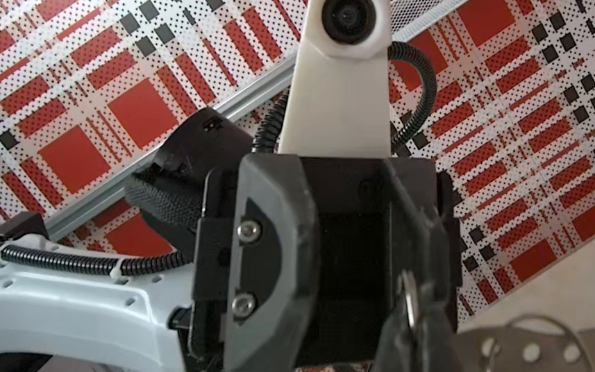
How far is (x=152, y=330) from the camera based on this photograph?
12.82 inches

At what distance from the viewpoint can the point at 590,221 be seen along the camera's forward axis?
0.674 meters

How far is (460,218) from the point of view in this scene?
2.303ft

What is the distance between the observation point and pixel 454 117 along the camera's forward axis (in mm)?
653

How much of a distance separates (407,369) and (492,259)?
0.705 metres

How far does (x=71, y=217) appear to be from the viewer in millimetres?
769

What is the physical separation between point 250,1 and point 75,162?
1.070ft

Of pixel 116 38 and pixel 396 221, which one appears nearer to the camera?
pixel 396 221

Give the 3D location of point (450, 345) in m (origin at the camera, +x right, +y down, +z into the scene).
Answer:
(0.027, 0.026, 0.085)

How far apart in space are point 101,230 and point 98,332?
46.1cm

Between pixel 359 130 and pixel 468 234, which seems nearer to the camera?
pixel 359 130

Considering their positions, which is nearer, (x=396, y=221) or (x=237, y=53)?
(x=396, y=221)

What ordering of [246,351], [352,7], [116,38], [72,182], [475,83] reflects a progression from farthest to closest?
[72,182] > [116,38] > [475,83] > [352,7] > [246,351]

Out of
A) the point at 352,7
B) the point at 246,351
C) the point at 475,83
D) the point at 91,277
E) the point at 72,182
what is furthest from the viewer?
the point at 72,182

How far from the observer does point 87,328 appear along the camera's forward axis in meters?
0.359

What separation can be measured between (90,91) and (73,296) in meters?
0.431

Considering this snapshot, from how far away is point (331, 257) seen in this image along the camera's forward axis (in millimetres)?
184

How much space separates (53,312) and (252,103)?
360mm

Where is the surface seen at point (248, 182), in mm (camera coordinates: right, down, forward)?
(-14, -2, 165)

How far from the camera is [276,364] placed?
0.151 m

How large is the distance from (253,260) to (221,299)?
0.133ft

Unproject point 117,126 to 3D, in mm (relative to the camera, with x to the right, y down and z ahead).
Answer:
(-239, -85, 732)

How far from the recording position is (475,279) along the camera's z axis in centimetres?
73.3
